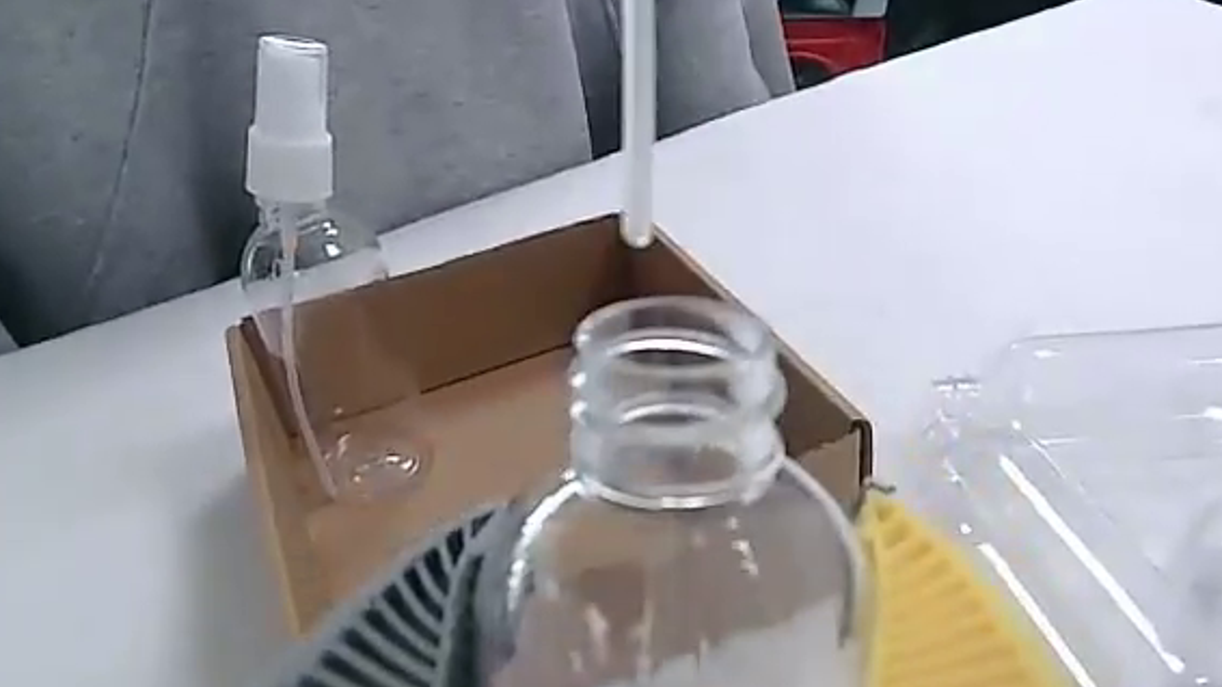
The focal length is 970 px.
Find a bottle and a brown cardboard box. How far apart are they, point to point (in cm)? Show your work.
Bottle: pixel (309, 251), depth ≈ 28.3 cm
Brown cardboard box: pixel (482, 325), depth ≈ 36.7 cm
Gap in the image plane ≈ 4.3 cm
Depth gap = 36.7 - 28.3 = 8.4 cm
Total distance = sqrt(gap in the image plane^2 + depth gap^2) = sqrt(4.3^2 + 8.4^2) = 9.4 cm
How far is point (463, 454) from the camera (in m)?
0.333
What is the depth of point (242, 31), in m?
0.444
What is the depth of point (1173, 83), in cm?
55.8
